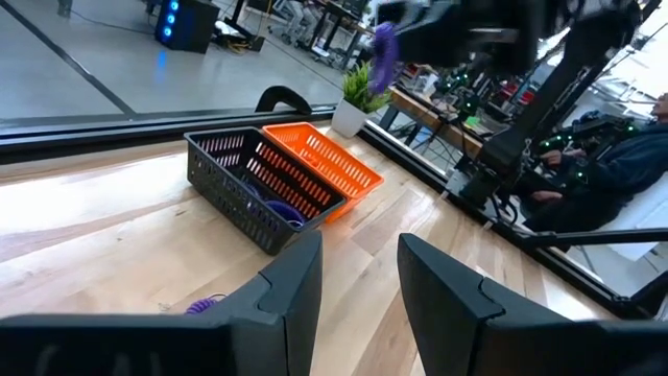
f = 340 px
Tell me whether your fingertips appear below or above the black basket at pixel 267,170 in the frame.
Below.
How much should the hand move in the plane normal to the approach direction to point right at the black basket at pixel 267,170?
Left by 9.8 centimeters / down by 6.5 centimeters.
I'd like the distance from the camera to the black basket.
42.6 centimeters.
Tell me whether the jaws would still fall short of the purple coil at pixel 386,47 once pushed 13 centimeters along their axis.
Yes.
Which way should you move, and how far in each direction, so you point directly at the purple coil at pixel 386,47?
Right by 3.3 centimeters / up by 7.3 centimeters.
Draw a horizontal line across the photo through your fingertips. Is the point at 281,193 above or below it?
Above.
